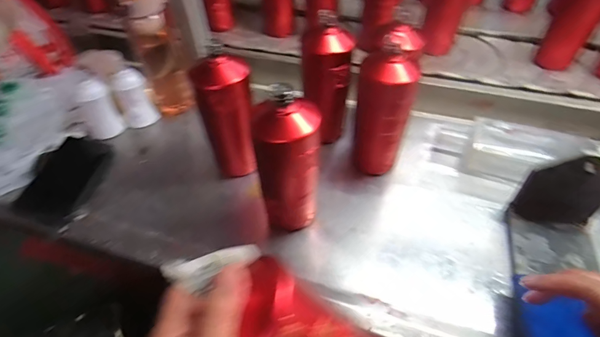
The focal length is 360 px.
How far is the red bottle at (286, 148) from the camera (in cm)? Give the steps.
Endpoints: (287, 84), (282, 229)
Real size ≈ 18.5 cm
Size in the image = sqrt((287 - 282)^2 + (229 - 84)^2) = 145 px
Depth = focal length * real size / size in the image = 360 * 18.5 / 145 = 45.9 cm
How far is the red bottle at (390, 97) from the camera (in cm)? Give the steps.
Endpoints: (398, 43), (361, 172)
Real size ≈ 19.3 cm
Size in the image = sqrt((398 - 361)^2 + (172 - 43)^2) = 134 px
Depth = focal length * real size / size in the image = 360 * 19.3 / 134 = 51.9 cm
